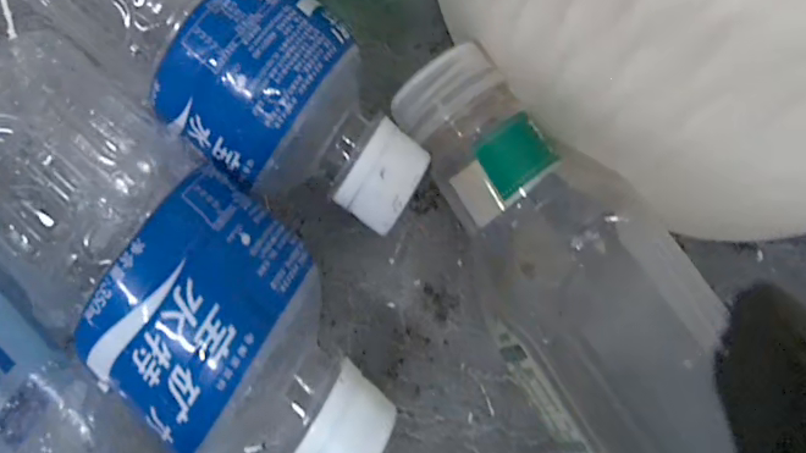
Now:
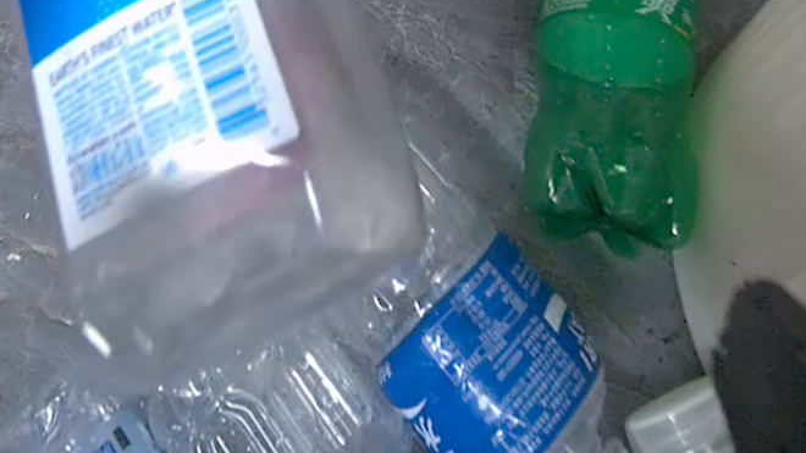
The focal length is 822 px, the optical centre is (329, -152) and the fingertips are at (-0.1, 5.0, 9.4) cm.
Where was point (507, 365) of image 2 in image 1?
[261, 45]
